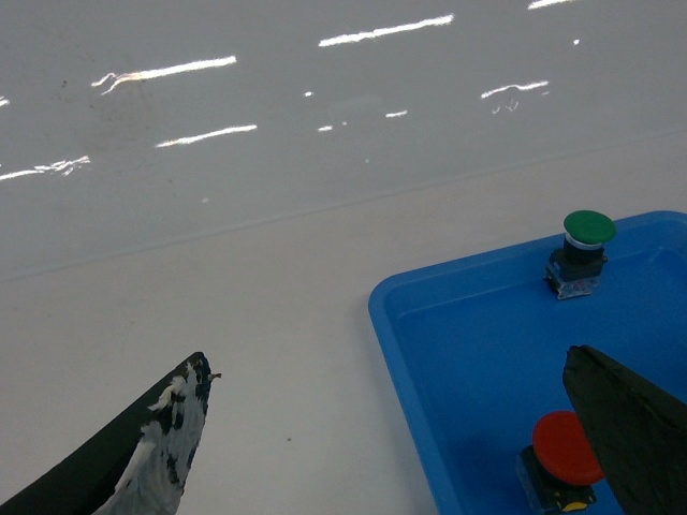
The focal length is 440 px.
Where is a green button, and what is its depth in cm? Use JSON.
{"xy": [590, 227], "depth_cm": 33.8}
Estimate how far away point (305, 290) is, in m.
0.429
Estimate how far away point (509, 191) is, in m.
0.516
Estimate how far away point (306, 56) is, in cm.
47.0
